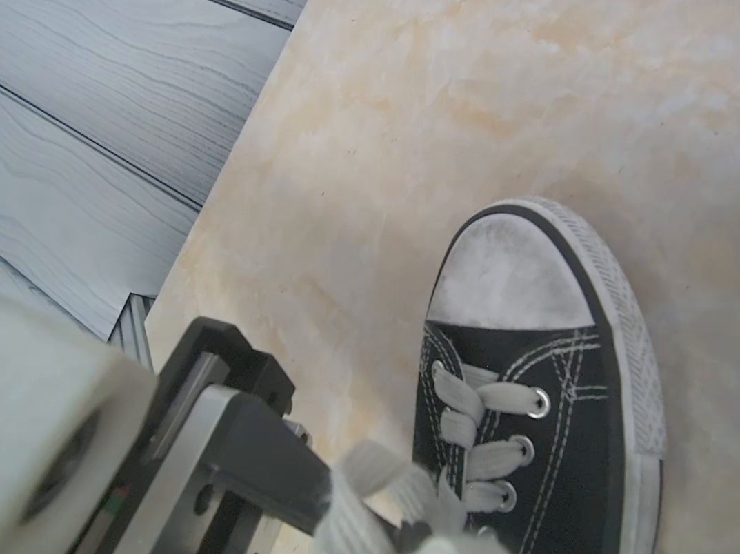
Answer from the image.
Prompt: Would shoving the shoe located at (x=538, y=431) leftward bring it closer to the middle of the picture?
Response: yes

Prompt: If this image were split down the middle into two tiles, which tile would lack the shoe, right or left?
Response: left

